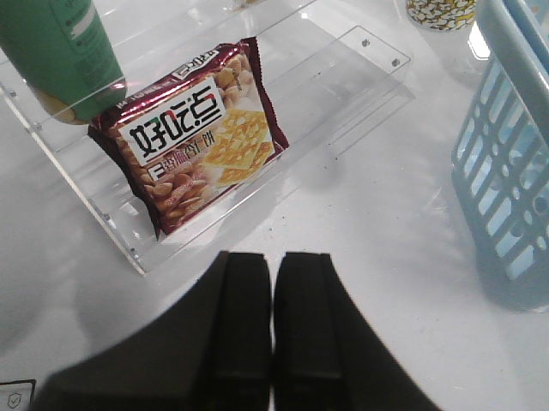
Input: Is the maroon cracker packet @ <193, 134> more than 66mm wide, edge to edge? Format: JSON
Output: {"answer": true}
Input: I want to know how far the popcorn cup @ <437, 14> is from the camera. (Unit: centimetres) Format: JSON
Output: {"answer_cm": 50.2}
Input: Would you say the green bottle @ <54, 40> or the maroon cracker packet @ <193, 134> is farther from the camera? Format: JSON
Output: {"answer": "maroon cracker packet"}
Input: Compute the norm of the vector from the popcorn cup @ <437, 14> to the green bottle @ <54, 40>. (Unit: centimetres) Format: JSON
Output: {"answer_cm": 42.2}
